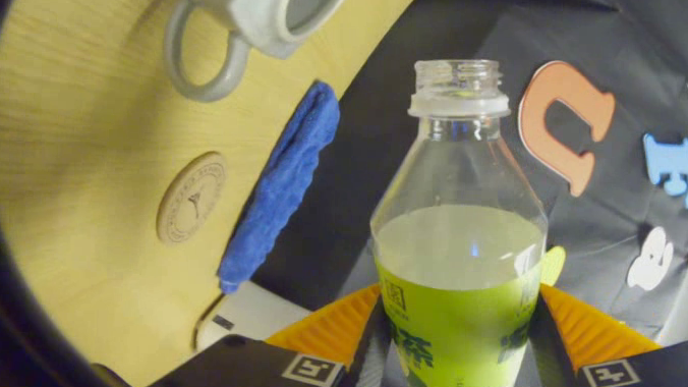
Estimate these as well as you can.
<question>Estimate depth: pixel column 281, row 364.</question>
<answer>82mm.</answer>
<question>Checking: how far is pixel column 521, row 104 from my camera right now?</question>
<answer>615mm.</answer>
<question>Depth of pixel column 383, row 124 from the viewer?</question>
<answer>647mm.</answer>
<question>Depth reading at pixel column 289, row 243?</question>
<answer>637mm.</answer>
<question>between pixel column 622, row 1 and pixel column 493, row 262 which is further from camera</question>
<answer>Pixel column 622, row 1.</answer>
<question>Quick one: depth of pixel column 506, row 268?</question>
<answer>89mm.</answer>
